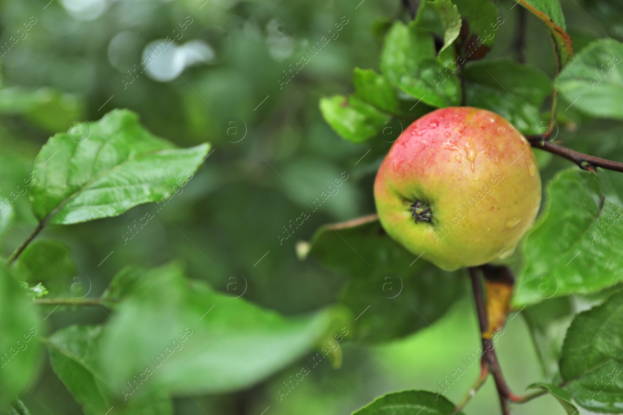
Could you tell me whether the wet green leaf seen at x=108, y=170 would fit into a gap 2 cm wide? no
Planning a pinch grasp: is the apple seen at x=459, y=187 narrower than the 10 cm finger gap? yes
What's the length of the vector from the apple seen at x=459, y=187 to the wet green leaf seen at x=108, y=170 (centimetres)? 14.5 cm
